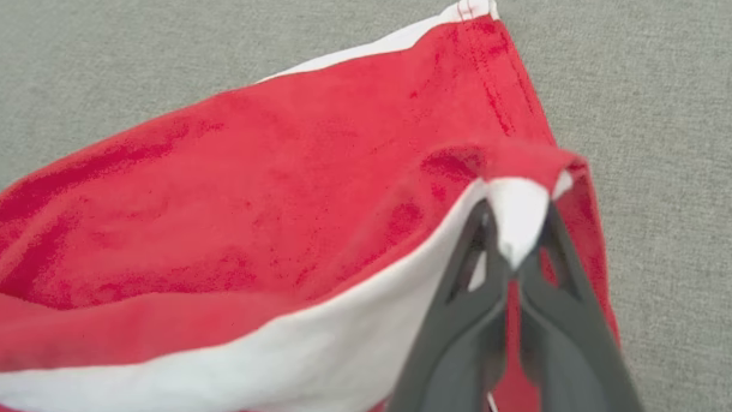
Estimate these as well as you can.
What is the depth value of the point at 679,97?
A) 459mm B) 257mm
B
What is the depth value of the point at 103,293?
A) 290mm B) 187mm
A
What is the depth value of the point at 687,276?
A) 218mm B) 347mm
A
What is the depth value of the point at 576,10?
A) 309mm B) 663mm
A
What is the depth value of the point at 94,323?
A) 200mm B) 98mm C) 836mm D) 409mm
A
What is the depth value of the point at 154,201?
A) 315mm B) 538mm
A
